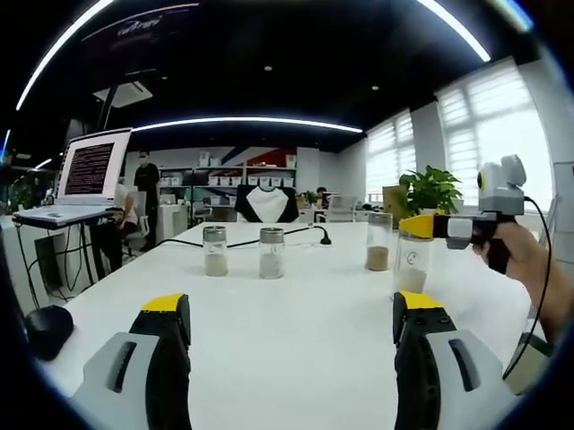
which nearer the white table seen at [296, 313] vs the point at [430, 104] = white table seen at [296, 313]
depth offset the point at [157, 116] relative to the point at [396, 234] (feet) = 6
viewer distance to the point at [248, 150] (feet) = 16
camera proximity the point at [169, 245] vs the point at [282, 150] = point at [169, 245]
